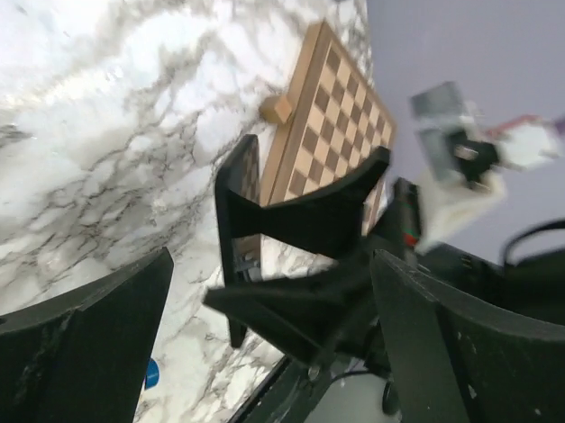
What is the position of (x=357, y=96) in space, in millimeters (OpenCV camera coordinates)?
(116, -178, 545)

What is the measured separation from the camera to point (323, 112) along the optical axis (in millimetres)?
478

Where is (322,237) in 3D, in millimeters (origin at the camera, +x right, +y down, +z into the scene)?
(31, 20, 273)

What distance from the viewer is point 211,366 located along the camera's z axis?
0.40 metres

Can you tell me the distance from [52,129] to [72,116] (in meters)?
0.02

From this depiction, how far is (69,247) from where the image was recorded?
27.3cm

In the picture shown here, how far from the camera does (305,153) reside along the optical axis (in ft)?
1.50

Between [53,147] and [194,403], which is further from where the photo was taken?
[194,403]

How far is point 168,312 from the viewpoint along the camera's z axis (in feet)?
1.14

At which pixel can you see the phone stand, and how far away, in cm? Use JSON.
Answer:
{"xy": [301, 223], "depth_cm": 26.8}

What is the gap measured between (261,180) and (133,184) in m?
0.16

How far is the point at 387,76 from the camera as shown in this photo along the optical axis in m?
0.66

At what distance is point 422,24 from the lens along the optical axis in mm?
585

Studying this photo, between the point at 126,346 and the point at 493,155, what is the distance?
6.36 inches

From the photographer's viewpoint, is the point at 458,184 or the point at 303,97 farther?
the point at 303,97

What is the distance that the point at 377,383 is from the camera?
79.4 cm

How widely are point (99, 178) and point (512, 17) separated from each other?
1.969ft

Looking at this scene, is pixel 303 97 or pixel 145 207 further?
pixel 303 97
